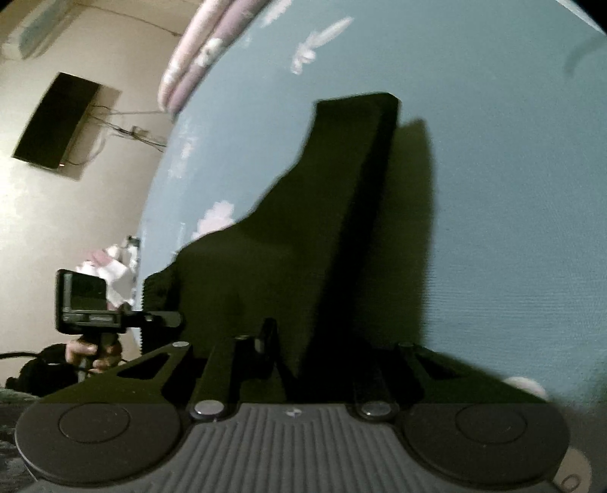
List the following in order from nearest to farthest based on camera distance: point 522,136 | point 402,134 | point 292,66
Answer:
point 522,136 < point 402,134 < point 292,66

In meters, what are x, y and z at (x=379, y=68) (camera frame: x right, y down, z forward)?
(0.068, -0.159, 0.186)

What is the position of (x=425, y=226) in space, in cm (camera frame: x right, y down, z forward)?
(6.7, -1.8, 13.5)

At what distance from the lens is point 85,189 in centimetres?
155.3

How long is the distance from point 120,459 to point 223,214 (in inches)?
13.62

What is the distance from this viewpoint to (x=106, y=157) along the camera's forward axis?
1.627 m

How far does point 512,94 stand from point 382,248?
0.121 m

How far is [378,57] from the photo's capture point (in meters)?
0.189

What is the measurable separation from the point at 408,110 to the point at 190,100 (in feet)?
4.051

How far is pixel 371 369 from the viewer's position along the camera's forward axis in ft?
0.254

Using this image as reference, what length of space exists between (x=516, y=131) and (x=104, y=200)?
7.148 feet

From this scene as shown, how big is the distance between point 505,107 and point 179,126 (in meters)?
1.227

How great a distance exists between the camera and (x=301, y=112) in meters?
0.265

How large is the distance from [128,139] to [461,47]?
224.6 cm

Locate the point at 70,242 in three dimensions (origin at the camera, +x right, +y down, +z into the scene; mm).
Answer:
(-1598, -130, 1513)

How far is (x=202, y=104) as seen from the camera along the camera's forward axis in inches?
29.46

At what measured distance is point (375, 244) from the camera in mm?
159

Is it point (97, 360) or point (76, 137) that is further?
point (76, 137)

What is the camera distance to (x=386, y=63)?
18.0 centimetres

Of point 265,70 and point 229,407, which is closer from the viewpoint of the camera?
point 229,407

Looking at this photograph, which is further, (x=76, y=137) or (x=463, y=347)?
(x=76, y=137)

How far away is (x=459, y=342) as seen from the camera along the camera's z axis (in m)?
0.108

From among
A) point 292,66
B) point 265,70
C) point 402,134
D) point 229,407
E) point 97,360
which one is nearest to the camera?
point 229,407
